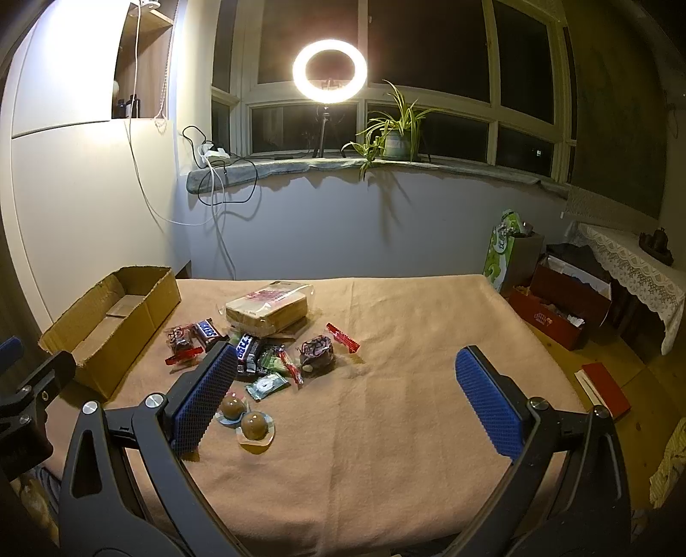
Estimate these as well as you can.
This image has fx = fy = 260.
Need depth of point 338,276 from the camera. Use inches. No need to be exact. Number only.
36
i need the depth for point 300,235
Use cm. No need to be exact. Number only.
85
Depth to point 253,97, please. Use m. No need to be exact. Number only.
1.22
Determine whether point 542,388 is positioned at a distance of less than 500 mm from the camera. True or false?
True.
